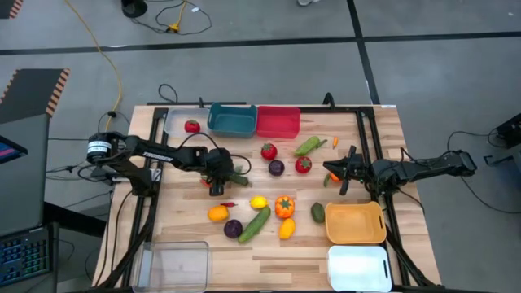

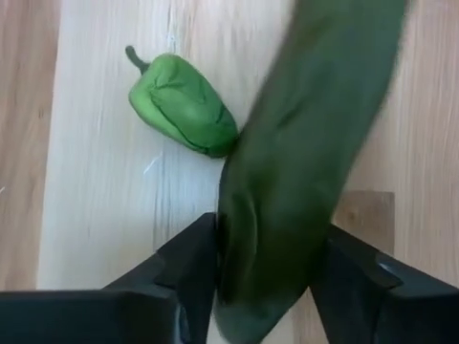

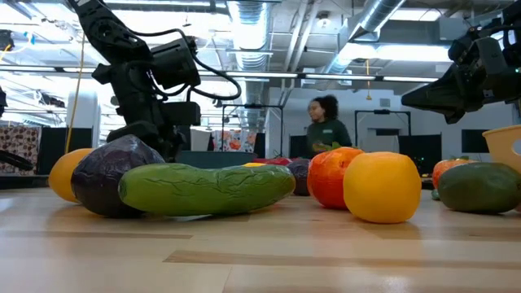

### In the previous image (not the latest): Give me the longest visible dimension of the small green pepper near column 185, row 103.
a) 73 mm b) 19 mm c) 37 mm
c)

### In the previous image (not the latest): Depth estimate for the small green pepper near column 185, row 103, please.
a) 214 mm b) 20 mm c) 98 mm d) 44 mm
c)

